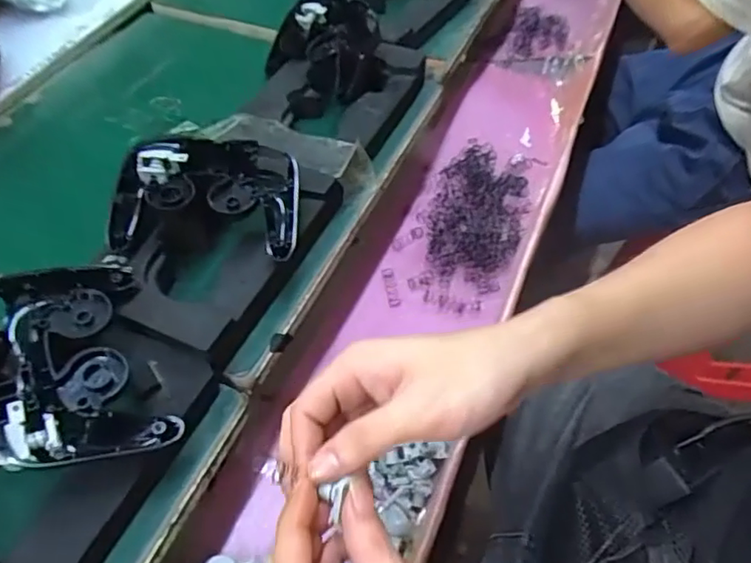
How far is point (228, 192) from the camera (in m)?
0.427
